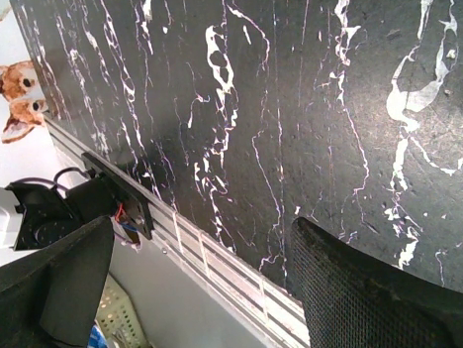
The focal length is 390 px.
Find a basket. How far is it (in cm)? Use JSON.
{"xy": [116, 317], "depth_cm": 83.3}
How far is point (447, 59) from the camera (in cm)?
14.4
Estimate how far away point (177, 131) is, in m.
0.344
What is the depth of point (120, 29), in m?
0.351
